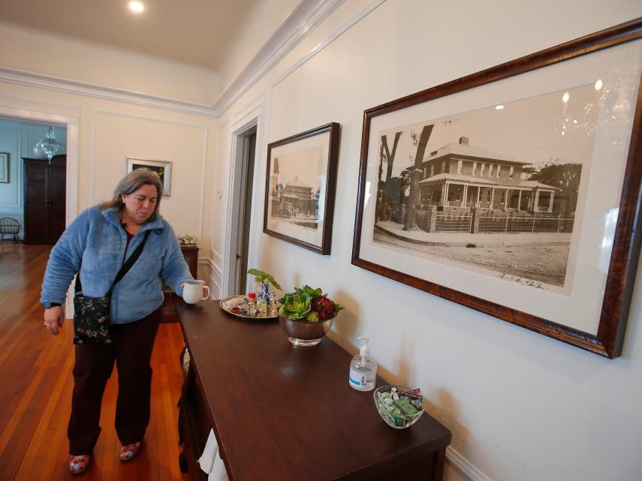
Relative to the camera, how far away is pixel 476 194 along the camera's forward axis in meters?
0.91

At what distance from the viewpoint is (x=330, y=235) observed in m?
1.61

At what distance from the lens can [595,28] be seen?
69cm

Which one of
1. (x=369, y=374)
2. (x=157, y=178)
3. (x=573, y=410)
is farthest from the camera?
(x=157, y=178)

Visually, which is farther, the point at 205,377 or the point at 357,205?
the point at 357,205

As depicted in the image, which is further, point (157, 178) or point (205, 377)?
point (157, 178)

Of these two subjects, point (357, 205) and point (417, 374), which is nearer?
point (417, 374)

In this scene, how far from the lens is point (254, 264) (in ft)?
8.42

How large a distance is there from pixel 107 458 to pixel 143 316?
0.82m

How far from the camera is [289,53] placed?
2.13 metres

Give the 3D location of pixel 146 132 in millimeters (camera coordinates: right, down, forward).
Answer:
(-1924, -1196, 3921)

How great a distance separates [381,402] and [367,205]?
2.23ft

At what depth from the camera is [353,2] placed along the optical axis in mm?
1519

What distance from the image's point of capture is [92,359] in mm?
1699

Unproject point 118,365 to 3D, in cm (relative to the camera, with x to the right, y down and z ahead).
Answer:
(-102, 63, 180)

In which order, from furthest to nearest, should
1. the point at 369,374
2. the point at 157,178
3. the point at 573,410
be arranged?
the point at 157,178
the point at 369,374
the point at 573,410

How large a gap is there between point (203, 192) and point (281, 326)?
10.5ft

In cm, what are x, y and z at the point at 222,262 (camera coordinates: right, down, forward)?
(-98, 22, 354)

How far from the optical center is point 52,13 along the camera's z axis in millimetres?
3038

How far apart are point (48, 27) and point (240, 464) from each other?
4.27m

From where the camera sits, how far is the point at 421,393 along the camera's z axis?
110 cm

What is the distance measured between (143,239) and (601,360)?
1.78m

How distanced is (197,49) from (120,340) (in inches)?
118
